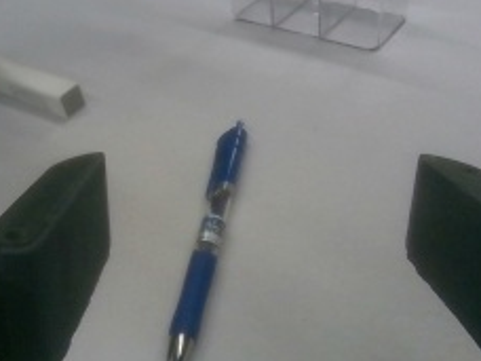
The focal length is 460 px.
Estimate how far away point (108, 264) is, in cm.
21.5
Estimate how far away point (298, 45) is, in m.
0.34
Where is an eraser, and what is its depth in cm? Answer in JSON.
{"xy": [30, 87], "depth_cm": 31.0}
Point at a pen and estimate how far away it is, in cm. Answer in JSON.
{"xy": [212, 218], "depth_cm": 21.6}
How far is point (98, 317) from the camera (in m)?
0.20
